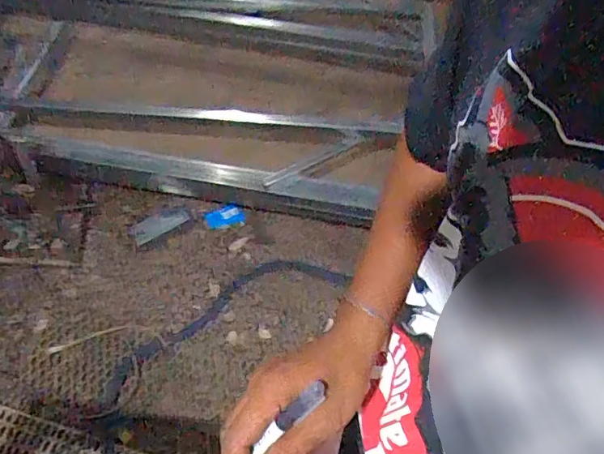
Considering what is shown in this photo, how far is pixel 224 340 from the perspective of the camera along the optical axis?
1424 millimetres

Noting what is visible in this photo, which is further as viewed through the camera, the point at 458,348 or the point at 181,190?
the point at 181,190

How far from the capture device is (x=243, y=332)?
1.443 metres

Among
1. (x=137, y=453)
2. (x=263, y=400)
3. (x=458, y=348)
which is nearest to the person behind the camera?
(x=458, y=348)

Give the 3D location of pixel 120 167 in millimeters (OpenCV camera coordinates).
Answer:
(-508, -166, 1421)

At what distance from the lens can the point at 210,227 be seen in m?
1.561

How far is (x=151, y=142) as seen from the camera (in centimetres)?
159.5

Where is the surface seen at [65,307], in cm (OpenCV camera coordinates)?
(-66.7, 22.8, 143.6)

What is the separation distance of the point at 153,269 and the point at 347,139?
2.293 feet

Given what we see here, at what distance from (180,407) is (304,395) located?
1.078 metres

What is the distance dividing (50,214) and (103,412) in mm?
589

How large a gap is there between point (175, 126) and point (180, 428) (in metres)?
0.861

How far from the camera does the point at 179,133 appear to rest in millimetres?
1584

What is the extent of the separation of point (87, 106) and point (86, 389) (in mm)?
762

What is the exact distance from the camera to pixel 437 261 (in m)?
0.326

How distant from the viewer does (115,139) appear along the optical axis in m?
1.521

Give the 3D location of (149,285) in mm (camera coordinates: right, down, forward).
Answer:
(-448, 172, 1492)

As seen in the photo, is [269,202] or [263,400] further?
[269,202]

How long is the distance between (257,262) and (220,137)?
41.2 centimetres

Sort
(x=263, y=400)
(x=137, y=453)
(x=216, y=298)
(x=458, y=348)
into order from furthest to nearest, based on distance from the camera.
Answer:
(x=216, y=298) > (x=137, y=453) > (x=263, y=400) > (x=458, y=348)

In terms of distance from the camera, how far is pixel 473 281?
29.6 centimetres

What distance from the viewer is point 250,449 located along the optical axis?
1.202 ft
